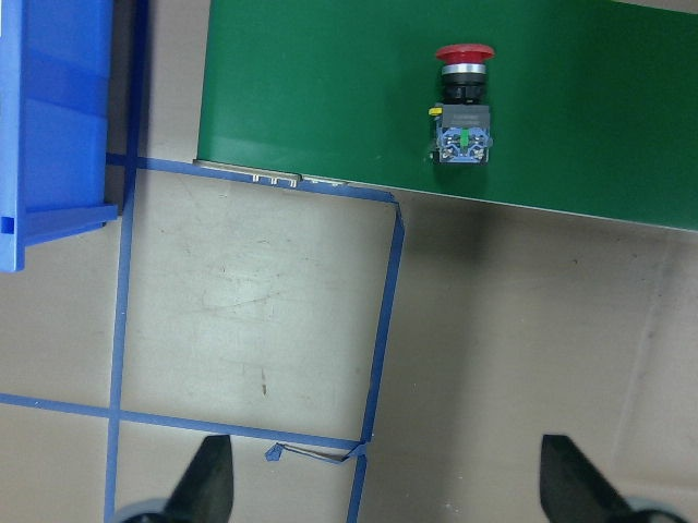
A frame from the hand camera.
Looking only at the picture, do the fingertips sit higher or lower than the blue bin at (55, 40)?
lower
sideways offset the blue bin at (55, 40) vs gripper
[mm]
215 millimetres to the left
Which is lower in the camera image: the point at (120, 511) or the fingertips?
the point at (120, 511)
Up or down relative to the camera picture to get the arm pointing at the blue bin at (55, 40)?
up
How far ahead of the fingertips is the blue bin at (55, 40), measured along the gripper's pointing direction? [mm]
approximately 201 millimetres
